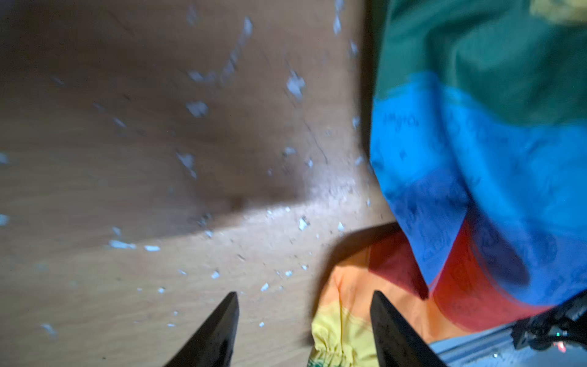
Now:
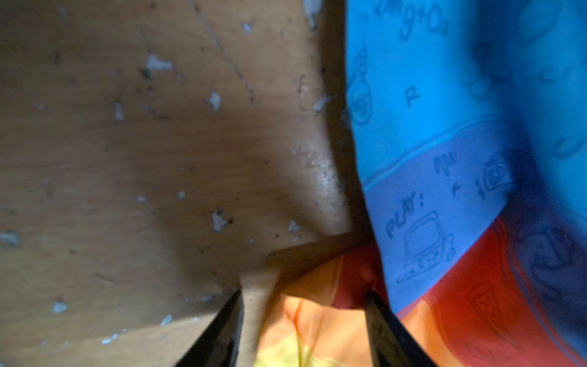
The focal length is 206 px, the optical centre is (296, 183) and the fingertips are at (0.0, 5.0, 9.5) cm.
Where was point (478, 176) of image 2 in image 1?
[447, 193]
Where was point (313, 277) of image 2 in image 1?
[353, 259]
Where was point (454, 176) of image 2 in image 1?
[433, 195]
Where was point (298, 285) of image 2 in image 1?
[343, 264]
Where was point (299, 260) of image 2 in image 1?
[342, 248]
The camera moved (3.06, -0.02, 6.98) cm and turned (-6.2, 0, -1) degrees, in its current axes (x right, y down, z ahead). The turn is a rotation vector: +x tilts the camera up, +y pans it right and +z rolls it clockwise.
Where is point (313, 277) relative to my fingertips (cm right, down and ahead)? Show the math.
Match in image 1: (353, 259)
Lens distortion: small
Without the rotation = (353, 259) rotated by (6.2, 0, 1) degrees = (350, 235)
Disparity in y = 235 - 277 = -42 px
Pixels from centre = 235 - 183 = 52 px
Depth = (focal length · move down - pixels from centre · move ahead) / disparity = (206 · (-0.02) - 52 · 6.98) / (-42) = (-4.12 - 362.96) / (-42) = -367.08 / (-42) = 8.7 cm
Right of the camera ≈ 0.7 cm
Down from the camera ≈ 3.7 cm
Offset = (right, down, depth) - fingertips = (0.7, 3.7, 8.7) - (0.0, 5.0, 9.5) = (0.7, -1.3, -0.8) cm
Between the fingers? maybe
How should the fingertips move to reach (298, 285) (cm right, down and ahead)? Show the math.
Match in image 1: (343, 264)
Lens distortion: small
Without the rotation = (343, 264) rotated by (6.2, 0, 1) degrees = (340, 240)
Disparity in y = 240 - 285 = -45 px
Pixels from centre = 240 - 183 = 57 px
Depth = (focal length · move down - pixels from centre · move ahead) / disparity = (206 · (-0.02) - 57 · 6.98) / (-45) = (-4.12 - 397.86) / (-45) = -401.98 / (-45) = 8.9 cm
Right of the camera ≈ 0.1 cm
Down from the camera ≈ 4.1 cm
Offset = (right, down, depth) - fingertips = (0.1, 4.1, 8.9) - (0.0, 5.0, 9.5) = (0.1, -0.9, -0.6) cm
Between the fingers? maybe
